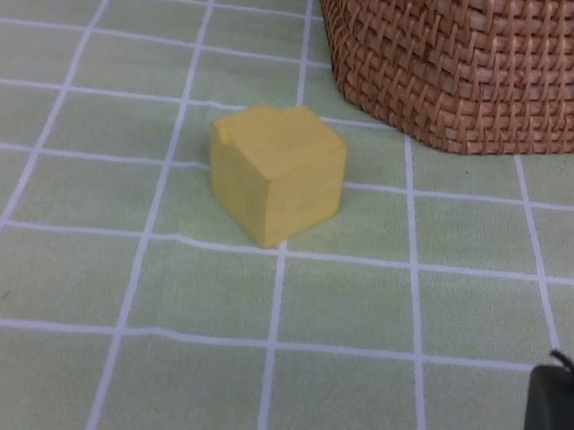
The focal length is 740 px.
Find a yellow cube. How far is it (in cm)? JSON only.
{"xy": [277, 171], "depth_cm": 24.6}
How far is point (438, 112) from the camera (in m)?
0.312
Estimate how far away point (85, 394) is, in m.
0.222
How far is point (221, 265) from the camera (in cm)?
26.5
